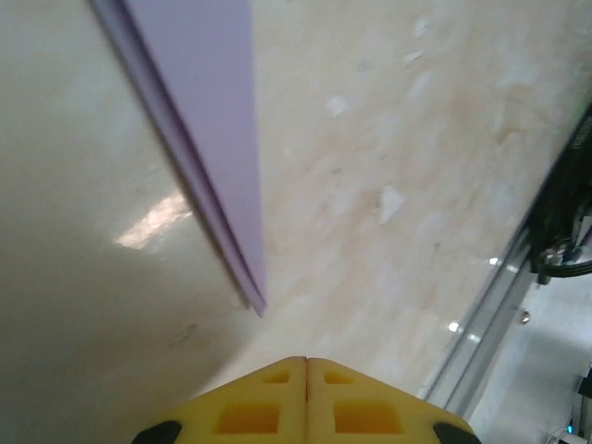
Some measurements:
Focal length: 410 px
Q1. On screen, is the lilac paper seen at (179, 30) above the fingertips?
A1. yes

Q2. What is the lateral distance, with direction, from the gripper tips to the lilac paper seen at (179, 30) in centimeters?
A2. 2.4 left

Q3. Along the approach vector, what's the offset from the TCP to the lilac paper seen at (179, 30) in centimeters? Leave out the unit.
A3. 1.3

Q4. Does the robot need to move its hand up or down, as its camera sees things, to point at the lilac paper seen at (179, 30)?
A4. up

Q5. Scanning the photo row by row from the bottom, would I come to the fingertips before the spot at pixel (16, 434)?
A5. no

